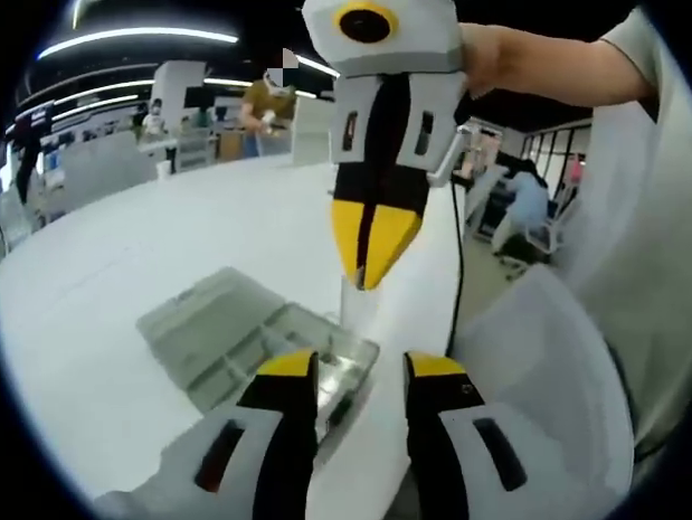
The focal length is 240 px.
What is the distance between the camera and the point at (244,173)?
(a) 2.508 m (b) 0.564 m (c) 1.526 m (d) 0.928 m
(d)
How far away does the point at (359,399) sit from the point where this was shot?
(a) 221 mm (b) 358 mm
(a)
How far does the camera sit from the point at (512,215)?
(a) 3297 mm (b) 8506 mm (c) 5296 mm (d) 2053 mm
(d)
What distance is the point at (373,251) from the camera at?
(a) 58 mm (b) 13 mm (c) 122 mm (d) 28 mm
(c)
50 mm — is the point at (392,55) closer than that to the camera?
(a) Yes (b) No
(b)
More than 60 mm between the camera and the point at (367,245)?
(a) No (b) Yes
(b)
